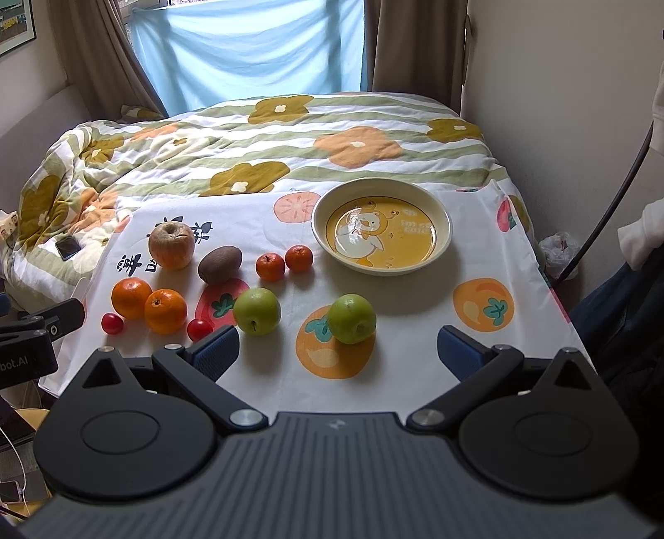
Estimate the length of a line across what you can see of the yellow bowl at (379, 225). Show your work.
Real size ≈ 20.0 cm
Edges: (311, 218), (451, 235)
Size in pixels = √((451 − 311)² + (235 − 218)²) = 141 px
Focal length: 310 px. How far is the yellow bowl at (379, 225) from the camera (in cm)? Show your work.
Depth = focal length × real size ÷ size in pixels = 310 × 20.0 ÷ 141 = 44.0 cm
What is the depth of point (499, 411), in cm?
5.4
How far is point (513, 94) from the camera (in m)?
0.95
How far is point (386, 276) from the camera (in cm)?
40.8
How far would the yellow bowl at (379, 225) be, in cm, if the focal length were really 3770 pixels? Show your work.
Depth = focal length × real size ÷ size in pixels = 3770 × 20.0 ÷ 141 = 534.8 cm
